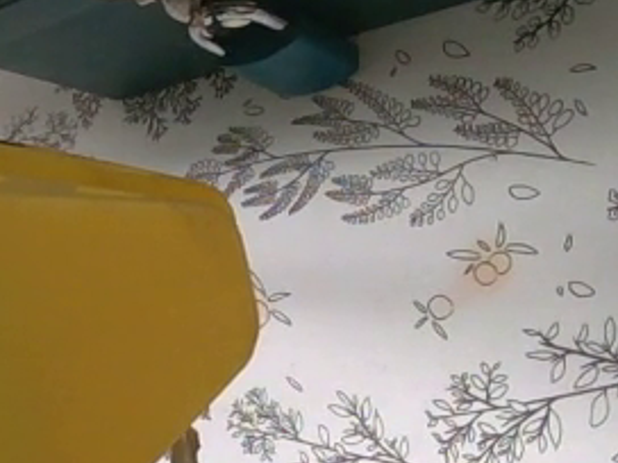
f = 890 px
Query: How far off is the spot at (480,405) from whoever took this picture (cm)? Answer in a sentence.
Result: In this image, the depth of the spot at (480,405) is roughly 19.4 cm.
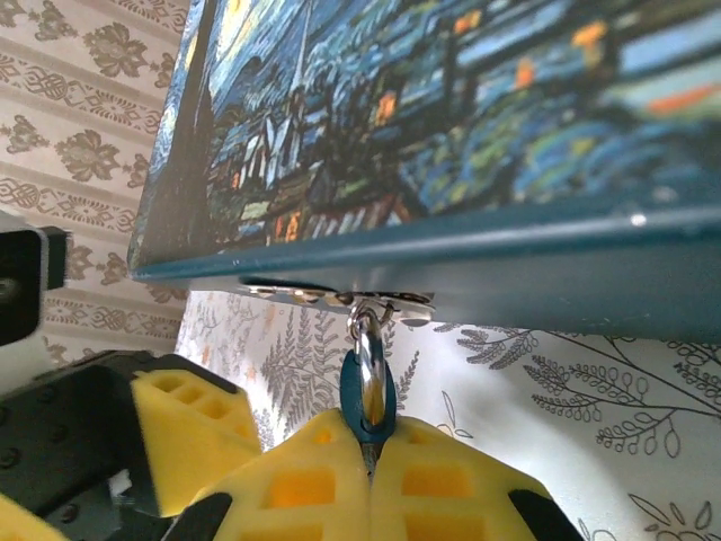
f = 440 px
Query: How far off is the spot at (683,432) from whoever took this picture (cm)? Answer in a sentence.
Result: In this image, the depth of the spot at (683,432) is roughly 8.3 cm.
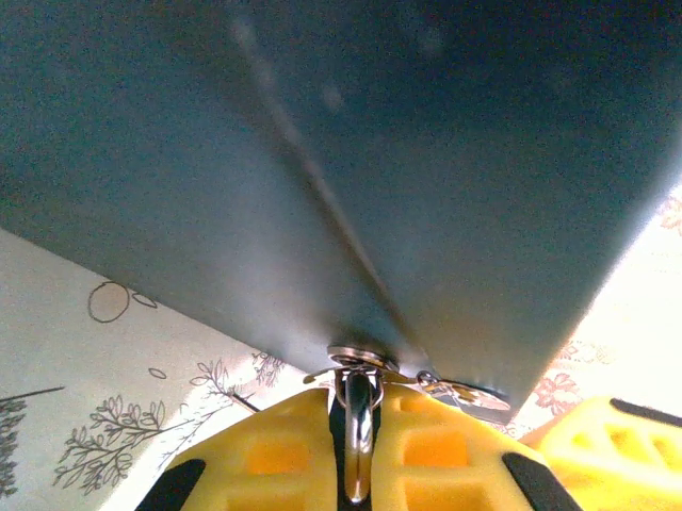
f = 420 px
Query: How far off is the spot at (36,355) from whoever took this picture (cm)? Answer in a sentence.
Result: In this image, the depth of the spot at (36,355) is roughly 6.6 cm.
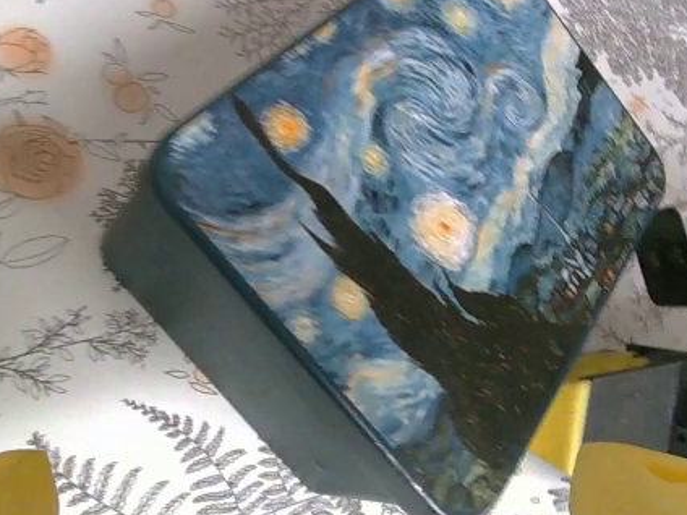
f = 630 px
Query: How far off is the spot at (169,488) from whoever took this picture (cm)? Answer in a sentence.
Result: In this image, the depth of the spot at (169,488) is roughly 19.8 cm.
